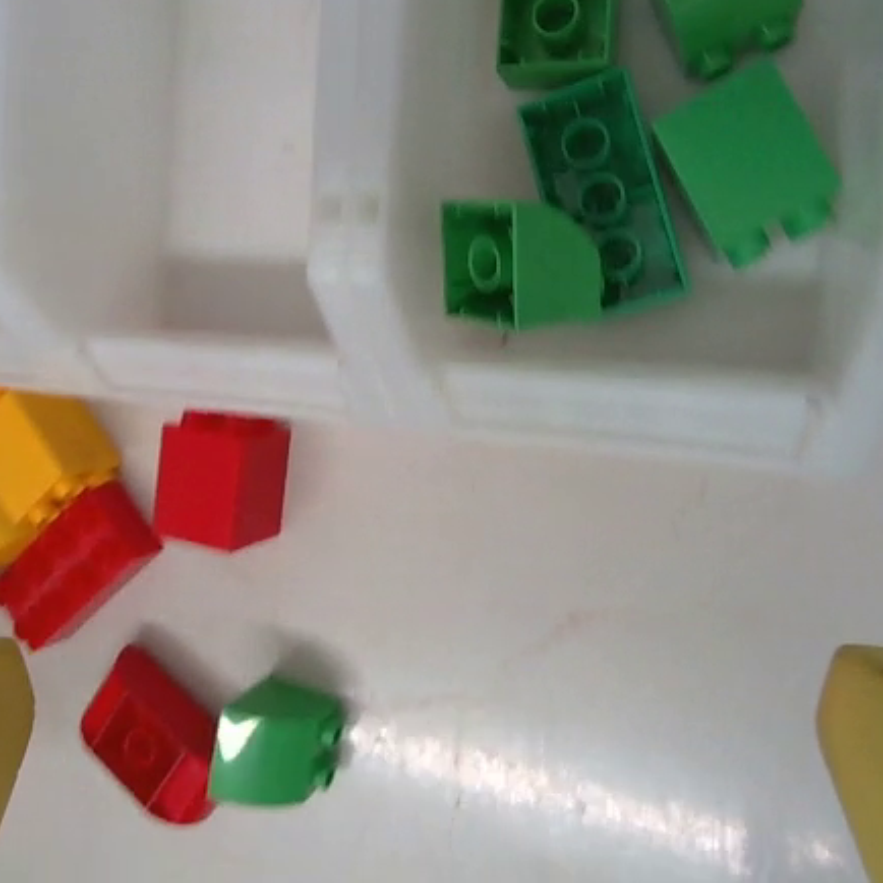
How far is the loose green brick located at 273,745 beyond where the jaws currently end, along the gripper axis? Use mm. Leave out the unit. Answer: 112
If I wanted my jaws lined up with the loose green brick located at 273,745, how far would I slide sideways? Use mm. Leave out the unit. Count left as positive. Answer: +49
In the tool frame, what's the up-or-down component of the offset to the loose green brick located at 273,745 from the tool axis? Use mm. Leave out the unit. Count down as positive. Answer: +148
